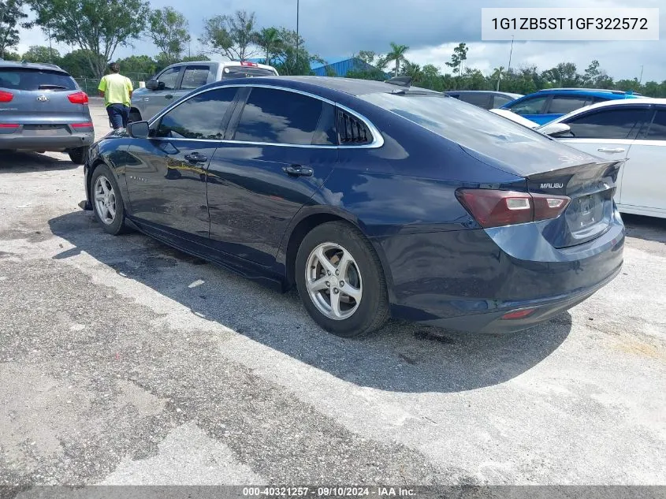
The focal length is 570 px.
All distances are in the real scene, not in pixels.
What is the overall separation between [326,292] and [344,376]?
2.37 feet

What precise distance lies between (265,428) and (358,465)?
1.62ft

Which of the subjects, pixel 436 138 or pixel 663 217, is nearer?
pixel 436 138

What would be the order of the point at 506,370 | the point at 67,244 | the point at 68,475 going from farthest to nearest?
1. the point at 67,244
2. the point at 506,370
3. the point at 68,475

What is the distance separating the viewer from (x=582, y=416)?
113 inches

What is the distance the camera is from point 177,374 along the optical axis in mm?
3141

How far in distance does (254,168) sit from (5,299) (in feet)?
6.64

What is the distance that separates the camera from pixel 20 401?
9.31 ft

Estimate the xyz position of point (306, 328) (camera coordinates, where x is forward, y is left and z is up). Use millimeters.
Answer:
(3779, 178, -524)

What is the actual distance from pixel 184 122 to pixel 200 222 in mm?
906

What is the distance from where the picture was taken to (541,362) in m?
3.44

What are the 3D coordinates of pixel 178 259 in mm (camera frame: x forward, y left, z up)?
(5086, 1381, -92)

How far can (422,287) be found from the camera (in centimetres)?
315

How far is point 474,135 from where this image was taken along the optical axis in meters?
3.47

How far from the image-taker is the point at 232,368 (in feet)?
10.6

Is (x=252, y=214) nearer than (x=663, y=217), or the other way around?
(x=252, y=214)

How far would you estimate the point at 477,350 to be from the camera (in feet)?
11.7

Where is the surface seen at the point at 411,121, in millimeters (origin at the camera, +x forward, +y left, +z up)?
(3424, -474, 773)

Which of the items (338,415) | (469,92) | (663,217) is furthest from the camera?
(469,92)

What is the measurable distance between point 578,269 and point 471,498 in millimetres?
1483

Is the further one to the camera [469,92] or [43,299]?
[469,92]

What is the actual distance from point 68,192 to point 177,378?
217 inches

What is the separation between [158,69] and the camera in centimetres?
4894
